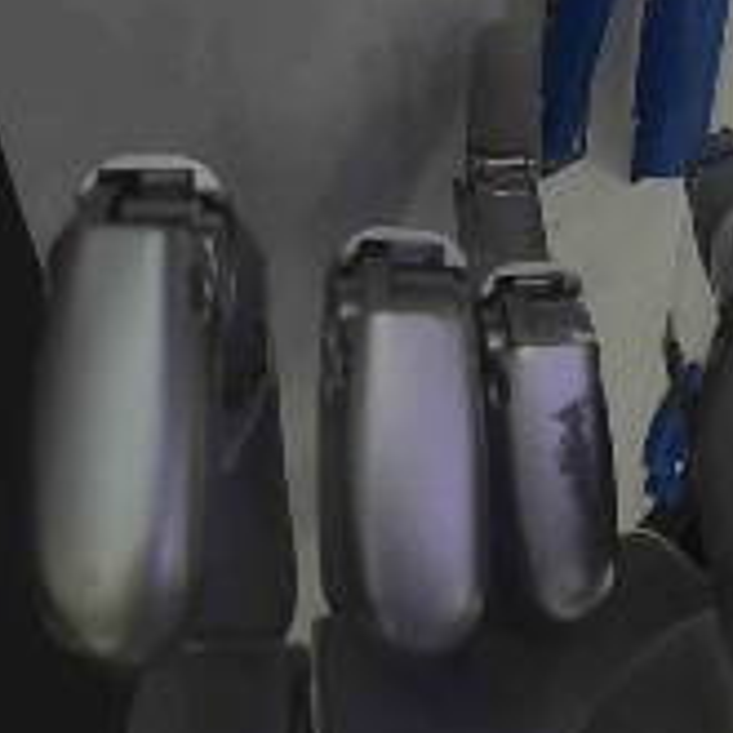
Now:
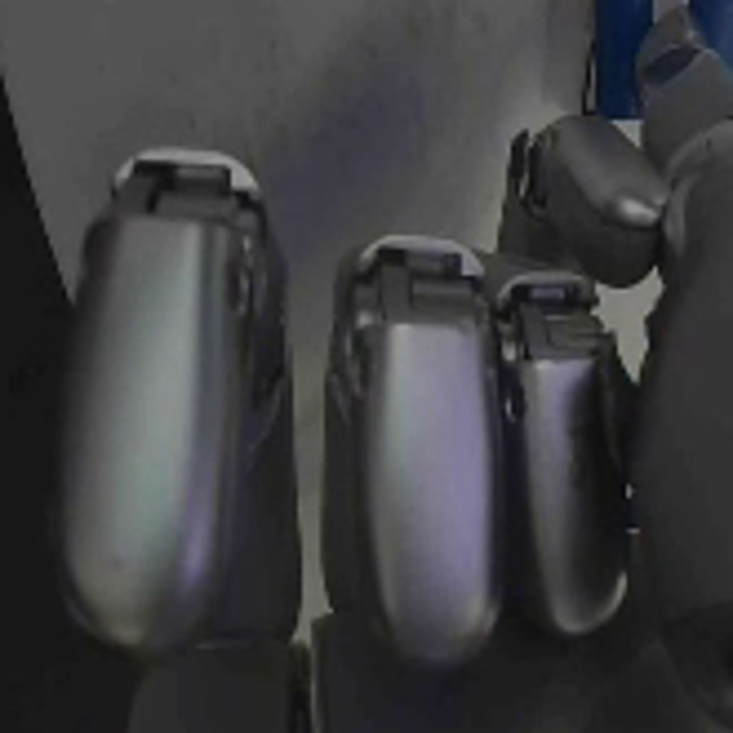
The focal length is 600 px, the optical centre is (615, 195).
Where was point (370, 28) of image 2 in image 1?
[333, 121]
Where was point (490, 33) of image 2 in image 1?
[447, 109]
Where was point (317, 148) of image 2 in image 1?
[294, 230]
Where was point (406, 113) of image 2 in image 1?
[373, 190]
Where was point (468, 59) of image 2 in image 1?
[428, 136]
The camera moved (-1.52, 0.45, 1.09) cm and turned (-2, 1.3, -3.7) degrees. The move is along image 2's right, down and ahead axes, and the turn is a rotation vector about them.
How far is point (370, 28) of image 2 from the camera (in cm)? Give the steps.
Same point in image 1: (333, 121)
Lens distortion: too large to triangulate
Depth ≈ 10.5 cm
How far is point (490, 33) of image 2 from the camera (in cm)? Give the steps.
Same point in image 1: (447, 109)
Lens distortion: too large to triangulate
Depth ≈ 13.0 cm
